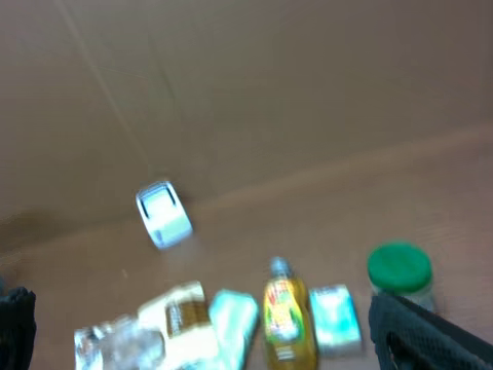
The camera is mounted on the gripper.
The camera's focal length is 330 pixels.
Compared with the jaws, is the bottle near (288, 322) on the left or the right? right
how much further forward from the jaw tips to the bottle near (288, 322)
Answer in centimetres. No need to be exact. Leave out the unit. 24
